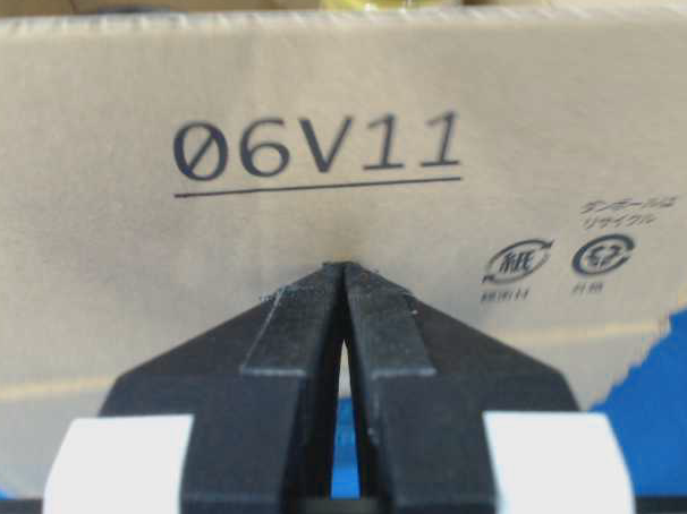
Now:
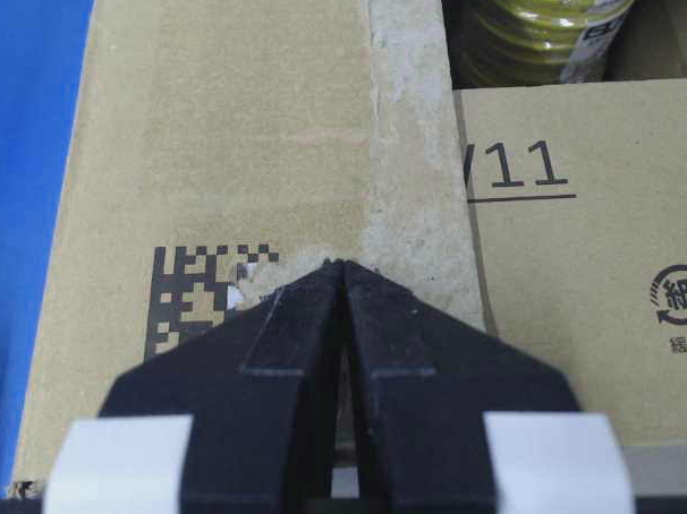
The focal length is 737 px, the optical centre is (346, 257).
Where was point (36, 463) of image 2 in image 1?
out of view
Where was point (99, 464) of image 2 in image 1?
on the gripper
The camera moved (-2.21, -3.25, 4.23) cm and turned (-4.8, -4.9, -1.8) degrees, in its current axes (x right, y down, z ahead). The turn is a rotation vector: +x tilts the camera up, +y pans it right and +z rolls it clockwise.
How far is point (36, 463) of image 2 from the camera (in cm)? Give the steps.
In image 1: out of view, so can't triangulate
Depth ≈ 15.9 cm
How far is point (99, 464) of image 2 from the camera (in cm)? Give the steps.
In image 1: it moves with the camera, so can't triangulate
Depth ≈ 6.9 cm
